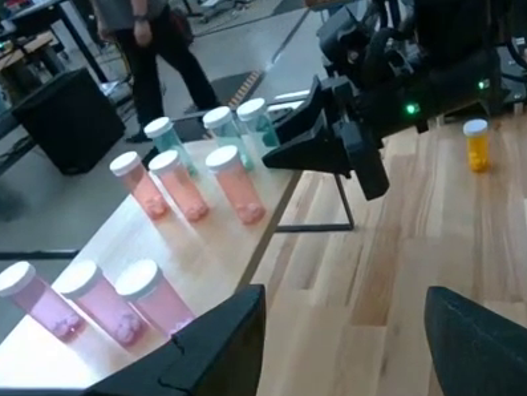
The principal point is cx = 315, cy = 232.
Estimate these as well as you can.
**What are the coordinates, in millimeters, of the bottle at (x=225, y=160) in a camera-centered frame with axes x right, y down, z forward?**
(-65, -52, 314)

